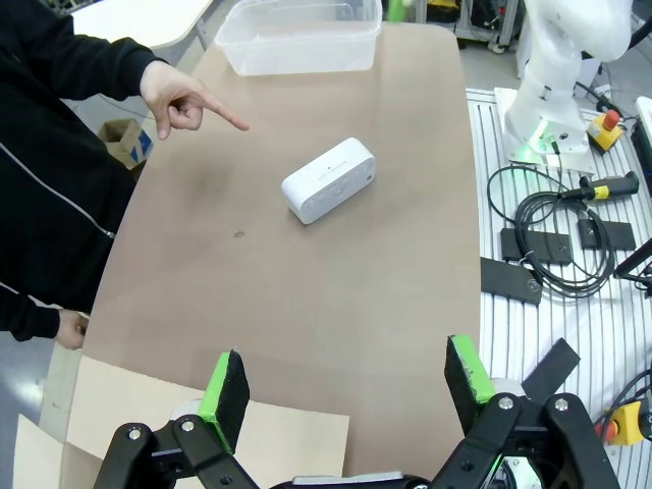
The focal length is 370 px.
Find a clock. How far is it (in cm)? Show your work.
Location: (328, 179)
Edge pixels: (289, 207), (370, 153)
Size in pixels = √((370 − 289)² + (207 − 153)²) = 97 px
Real size ≈ 13.7 cm
Depth = focal length × real size / size in pixels = 370 × 13.7 / 97 = 52.3 cm
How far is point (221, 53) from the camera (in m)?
0.776
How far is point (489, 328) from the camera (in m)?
0.591
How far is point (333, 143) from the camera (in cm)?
60.9
